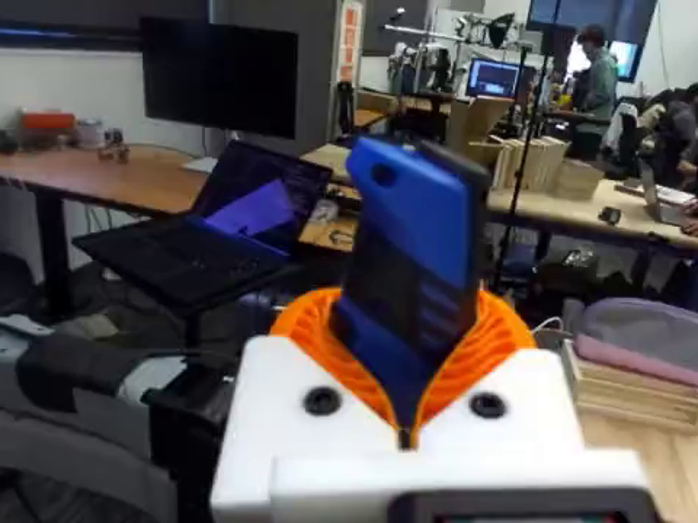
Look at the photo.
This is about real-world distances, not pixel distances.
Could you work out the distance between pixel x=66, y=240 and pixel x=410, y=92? About 8.6 ft.
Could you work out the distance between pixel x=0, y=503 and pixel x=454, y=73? About 12.9 ft.
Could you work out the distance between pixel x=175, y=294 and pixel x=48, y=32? About 5.2 ft.
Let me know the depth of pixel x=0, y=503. About 4.6 ft.
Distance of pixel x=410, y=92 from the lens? About 12.7 ft.
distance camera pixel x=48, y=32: About 6.3 ft.
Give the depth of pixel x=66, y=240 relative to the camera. About 6.9 ft.
